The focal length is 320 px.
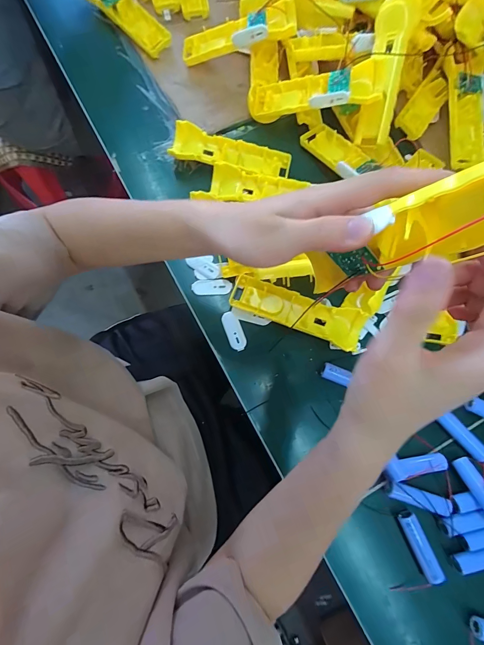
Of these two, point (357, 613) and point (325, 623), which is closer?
point (357, 613)

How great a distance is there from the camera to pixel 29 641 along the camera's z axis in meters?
0.15

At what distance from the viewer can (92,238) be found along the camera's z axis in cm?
31.9

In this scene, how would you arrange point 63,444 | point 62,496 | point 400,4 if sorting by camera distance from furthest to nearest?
1. point 400,4
2. point 63,444
3. point 62,496

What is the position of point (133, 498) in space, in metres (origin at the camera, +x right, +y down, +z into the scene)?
(-0.091, 0.147, 0.261)

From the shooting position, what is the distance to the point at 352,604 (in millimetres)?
339

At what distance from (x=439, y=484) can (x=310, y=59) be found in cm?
56.0

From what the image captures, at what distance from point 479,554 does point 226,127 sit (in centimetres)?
60.8

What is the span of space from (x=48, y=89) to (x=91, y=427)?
2.475ft

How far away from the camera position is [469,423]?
377 millimetres

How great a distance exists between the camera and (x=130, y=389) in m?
0.39

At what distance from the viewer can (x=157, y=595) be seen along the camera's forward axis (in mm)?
231

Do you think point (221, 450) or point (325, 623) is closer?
point (221, 450)

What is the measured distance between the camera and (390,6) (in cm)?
40.1

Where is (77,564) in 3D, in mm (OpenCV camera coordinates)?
(-102, 150, 192)

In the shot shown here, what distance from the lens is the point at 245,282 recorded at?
1.334 feet

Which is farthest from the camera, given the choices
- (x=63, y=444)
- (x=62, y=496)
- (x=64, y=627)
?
(x=63, y=444)

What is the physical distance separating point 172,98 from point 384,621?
2.298 ft

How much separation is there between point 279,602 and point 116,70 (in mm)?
707

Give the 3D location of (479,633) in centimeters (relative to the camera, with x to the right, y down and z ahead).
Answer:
(23.3, 30.5, 31.2)

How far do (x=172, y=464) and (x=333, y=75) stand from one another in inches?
20.29

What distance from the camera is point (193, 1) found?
512 millimetres

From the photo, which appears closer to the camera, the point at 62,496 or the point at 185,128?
the point at 62,496
